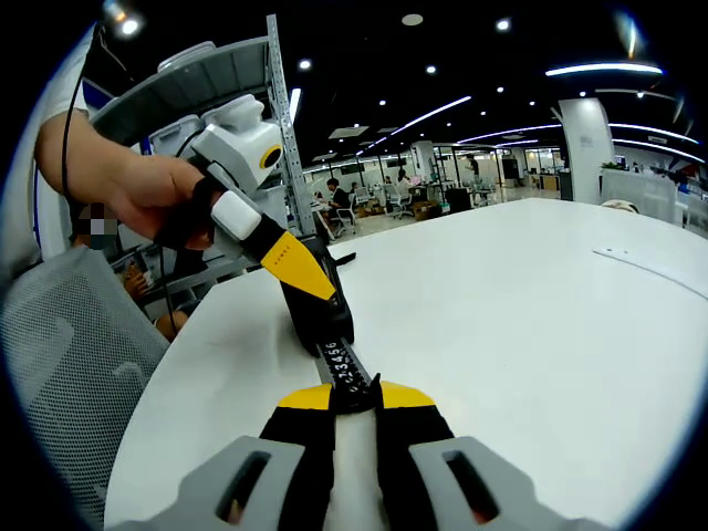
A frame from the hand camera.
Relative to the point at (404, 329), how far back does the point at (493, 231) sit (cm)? 20.6 centimeters
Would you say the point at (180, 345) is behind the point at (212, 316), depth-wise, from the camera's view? Nope
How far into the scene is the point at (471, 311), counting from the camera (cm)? 17.9 centimeters
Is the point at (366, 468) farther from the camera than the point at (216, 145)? Nope
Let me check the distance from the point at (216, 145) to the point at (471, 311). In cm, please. 25.3 centimeters
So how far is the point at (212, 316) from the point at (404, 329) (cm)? 26.8 centimeters
